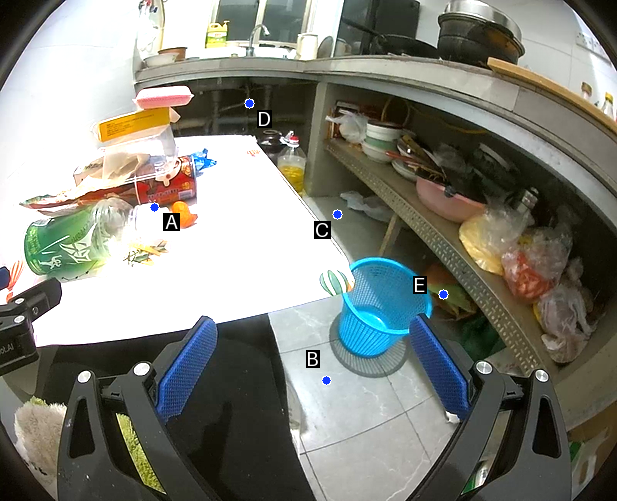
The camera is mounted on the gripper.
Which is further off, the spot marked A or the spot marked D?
the spot marked D
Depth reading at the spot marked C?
~1194 mm
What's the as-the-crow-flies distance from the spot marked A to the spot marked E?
~774 mm
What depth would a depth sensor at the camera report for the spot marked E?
~687 mm
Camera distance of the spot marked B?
~584 mm
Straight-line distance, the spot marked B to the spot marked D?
~1523 mm
